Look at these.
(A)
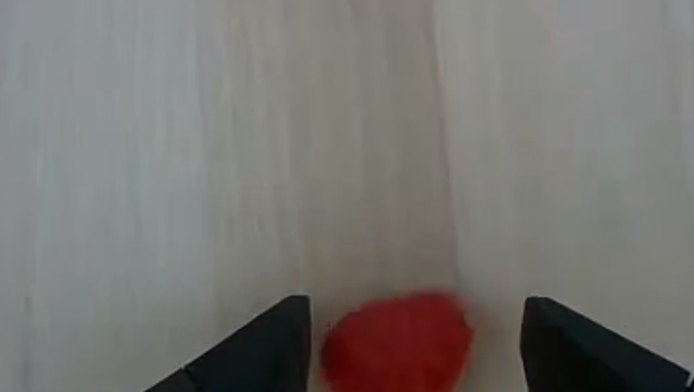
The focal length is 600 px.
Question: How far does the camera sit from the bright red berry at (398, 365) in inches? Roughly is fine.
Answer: The distance from the camera to the bright red berry at (398, 365) is 4 inches.

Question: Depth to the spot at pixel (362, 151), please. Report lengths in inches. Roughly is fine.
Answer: From where the picture was taken, the spot at pixel (362, 151) is about 5 inches away.

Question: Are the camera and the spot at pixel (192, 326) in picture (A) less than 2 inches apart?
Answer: No.

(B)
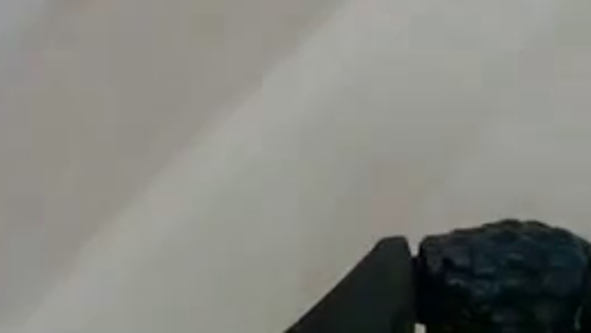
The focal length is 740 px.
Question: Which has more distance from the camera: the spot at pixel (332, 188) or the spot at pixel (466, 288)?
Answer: Of the spot at pixel (466, 288) and the spot at pixel (332, 188), the more distant from the viewpoint is the spot at pixel (332, 188).

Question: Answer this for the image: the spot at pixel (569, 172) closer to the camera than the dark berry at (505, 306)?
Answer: No.

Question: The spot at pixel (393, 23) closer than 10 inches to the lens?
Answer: Yes.

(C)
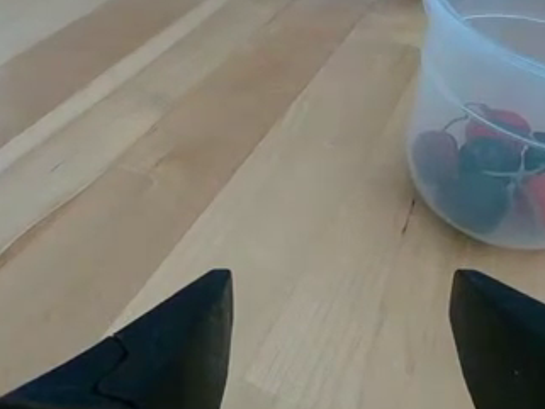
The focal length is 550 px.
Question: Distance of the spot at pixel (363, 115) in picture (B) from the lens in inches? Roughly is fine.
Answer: Looking through the camera, the spot at pixel (363, 115) in picture (B) is about 7 inches away.

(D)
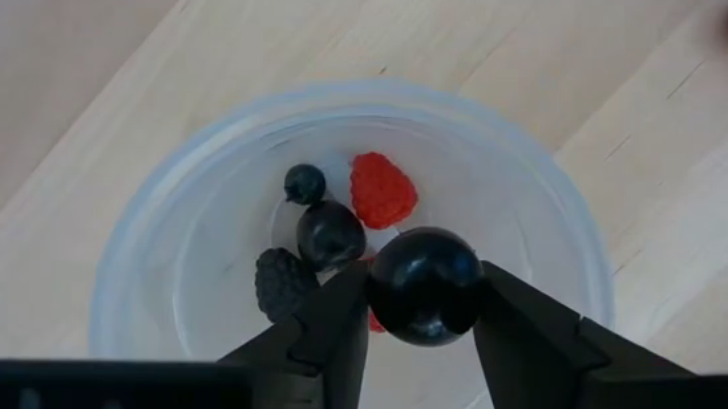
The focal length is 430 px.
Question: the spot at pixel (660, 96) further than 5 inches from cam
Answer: Yes.

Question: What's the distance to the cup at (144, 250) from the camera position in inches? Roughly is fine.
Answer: As far as I can tell, the cup at (144, 250) is 7 inches from the camera.

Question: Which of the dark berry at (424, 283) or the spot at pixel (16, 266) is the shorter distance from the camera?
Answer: Measured from the camera, the closer of the dark berry at (424, 283) and the spot at pixel (16, 266) is the dark berry at (424, 283).

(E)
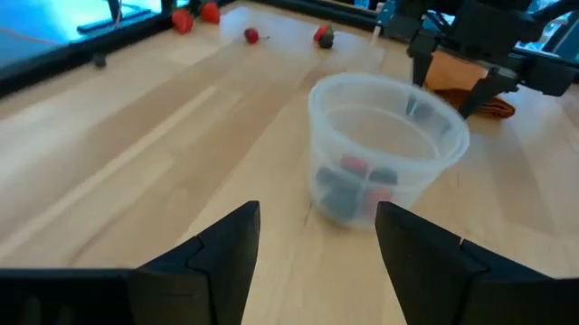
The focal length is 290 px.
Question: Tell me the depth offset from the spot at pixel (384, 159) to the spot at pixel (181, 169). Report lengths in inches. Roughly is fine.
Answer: The distance from the camera to the spot at pixel (181, 169) exceeds that to the spot at pixel (384, 159) by 3 inches.

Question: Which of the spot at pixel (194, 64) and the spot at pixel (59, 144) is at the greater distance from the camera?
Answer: Comparing the spot at pixel (59, 144) and the spot at pixel (194, 64), the more distant object is the spot at pixel (194, 64).

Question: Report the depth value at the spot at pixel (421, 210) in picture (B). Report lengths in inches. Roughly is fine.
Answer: The spot at pixel (421, 210) in picture (B) is at a depth of 7 inches.

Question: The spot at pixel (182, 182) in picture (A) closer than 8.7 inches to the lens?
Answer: Yes.

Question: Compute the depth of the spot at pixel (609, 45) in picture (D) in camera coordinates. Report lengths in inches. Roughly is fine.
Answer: The spot at pixel (609, 45) in picture (D) sits 7 inches from the camera.

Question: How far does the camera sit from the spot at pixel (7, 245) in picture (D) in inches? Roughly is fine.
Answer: The spot at pixel (7, 245) in picture (D) lies at roughly 7 inches from the camera.

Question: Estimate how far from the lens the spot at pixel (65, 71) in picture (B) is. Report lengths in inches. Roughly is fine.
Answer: The z-distance from the camera to the spot at pixel (65, 71) in picture (B) is 8 inches.

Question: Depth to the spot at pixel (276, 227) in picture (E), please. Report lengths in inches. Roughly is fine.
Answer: The photo places the spot at pixel (276, 227) in picture (E) at a depth of 9 inches.

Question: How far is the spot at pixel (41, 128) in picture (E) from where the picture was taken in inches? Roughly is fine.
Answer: In camera coordinates, the spot at pixel (41, 128) in picture (E) has a depth of 11 inches.

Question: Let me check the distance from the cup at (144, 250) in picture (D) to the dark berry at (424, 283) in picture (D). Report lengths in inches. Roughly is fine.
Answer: distance from the cup at (144, 250) in picture (D) to the dark berry at (424, 283) in picture (D) is roughly 5 inches

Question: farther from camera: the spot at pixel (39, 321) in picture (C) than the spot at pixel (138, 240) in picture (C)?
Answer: No.

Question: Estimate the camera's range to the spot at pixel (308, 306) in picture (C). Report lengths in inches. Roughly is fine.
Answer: From where the picture was taken, the spot at pixel (308, 306) in picture (C) is about 8 inches away.

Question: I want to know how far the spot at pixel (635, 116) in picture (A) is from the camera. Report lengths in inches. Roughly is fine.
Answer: Seen from the camera, the spot at pixel (635, 116) in picture (A) lies at a depth of 5 inches.

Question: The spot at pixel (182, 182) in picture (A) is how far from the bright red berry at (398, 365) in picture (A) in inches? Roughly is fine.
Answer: Between the bright red berry at (398, 365) in picture (A) and the spot at pixel (182, 182) in picture (A), the distance is 2 inches.

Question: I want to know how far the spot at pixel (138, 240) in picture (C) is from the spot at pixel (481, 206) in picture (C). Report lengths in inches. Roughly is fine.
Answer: Straight-line distance, the spot at pixel (138, 240) in picture (C) to the spot at pixel (481, 206) in picture (C): 5 inches.

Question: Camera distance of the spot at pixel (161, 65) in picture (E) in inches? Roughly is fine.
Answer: The distance between the lens and the spot at pixel (161, 65) in picture (E) is 16 inches.

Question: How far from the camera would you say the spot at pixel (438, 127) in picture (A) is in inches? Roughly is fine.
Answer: Looking through the camera, the spot at pixel (438, 127) in picture (A) is about 5 inches away.

